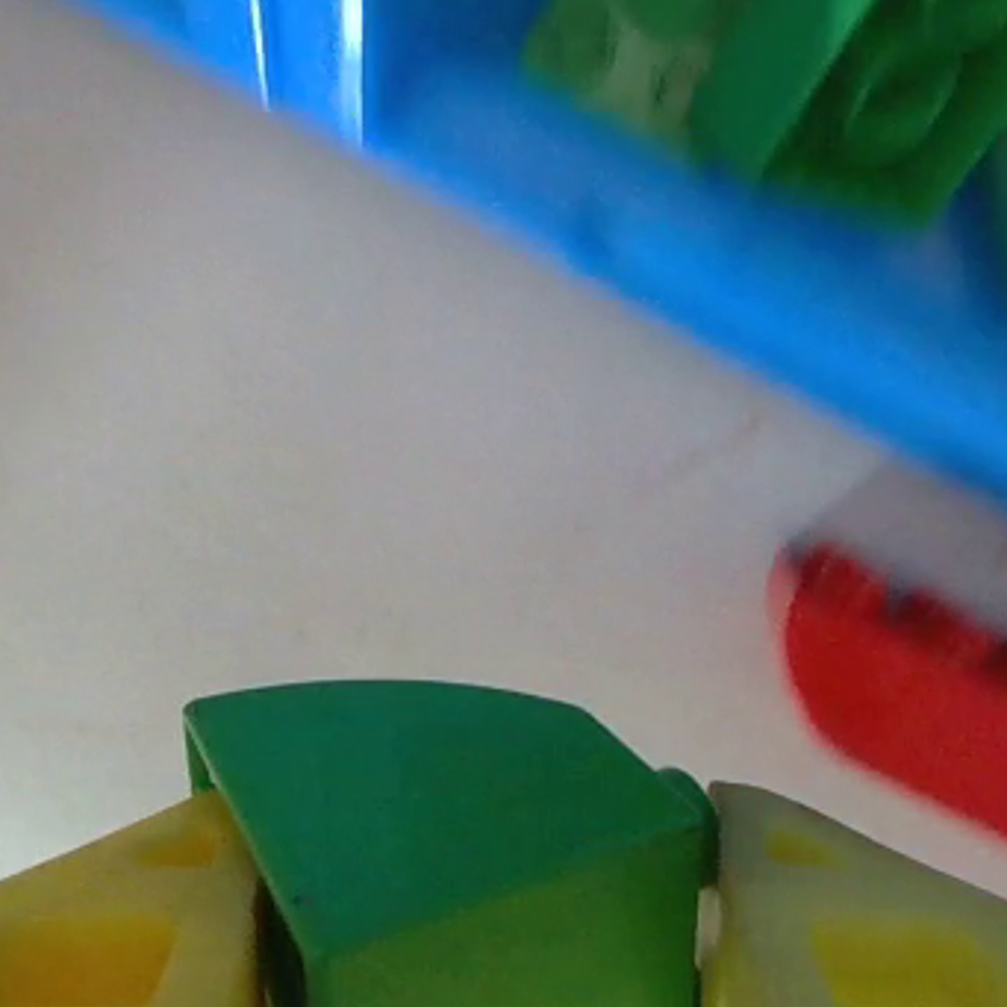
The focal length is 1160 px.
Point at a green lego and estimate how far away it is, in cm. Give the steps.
Position in the image: (484, 875)
Endpoints: (263, 915), (696, 915)
Apparent size = 696 - 263 = 433 px
Actual size: about 2.8 cm
Distance = focal length * actual size / apparent size = 1160 * 2.8 / 433 = 7.5 cm
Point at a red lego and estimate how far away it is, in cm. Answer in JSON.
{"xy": [973, 719], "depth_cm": 15.3}
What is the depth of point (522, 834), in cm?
7.8
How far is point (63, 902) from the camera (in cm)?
7.3
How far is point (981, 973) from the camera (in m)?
0.066
